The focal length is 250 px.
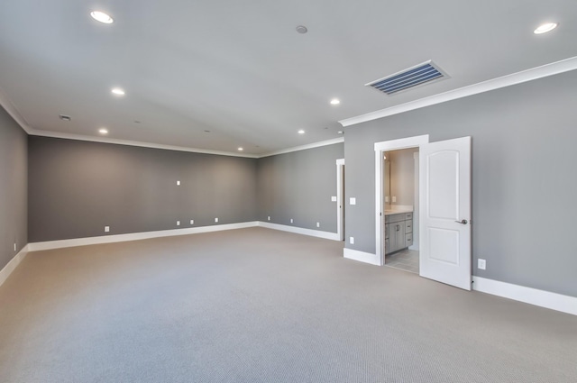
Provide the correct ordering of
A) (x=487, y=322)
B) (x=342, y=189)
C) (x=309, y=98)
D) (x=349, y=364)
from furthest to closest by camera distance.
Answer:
(x=342, y=189) → (x=309, y=98) → (x=487, y=322) → (x=349, y=364)

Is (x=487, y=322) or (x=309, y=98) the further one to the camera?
(x=309, y=98)

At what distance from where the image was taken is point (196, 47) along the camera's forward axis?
8.14 feet

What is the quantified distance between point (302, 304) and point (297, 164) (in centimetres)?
543

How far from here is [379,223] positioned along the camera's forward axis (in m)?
4.57

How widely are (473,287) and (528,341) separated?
1.22 meters

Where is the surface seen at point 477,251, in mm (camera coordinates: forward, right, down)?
(3453, 2571, 822)

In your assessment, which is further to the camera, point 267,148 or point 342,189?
point 267,148

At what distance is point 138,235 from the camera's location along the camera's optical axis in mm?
7145

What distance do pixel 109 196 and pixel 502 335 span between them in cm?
814

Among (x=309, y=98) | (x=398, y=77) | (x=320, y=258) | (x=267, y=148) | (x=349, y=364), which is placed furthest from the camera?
(x=267, y=148)

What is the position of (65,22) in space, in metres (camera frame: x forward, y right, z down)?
(2.12, -1.87, -1.42)

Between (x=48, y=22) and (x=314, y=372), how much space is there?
3.55 meters

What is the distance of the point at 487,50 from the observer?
2.54 meters

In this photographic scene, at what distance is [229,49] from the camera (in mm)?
2518

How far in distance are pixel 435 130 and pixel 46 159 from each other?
8.21 metres

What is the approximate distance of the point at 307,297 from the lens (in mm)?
3234

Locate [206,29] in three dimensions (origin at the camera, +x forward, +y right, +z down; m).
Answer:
(2.20, -0.71, -1.41)

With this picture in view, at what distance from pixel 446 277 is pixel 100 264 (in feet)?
19.3

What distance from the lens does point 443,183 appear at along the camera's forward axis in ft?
12.1

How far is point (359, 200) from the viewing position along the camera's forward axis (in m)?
4.90

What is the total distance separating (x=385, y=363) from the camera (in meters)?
2.01

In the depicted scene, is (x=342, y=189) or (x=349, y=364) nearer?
(x=349, y=364)
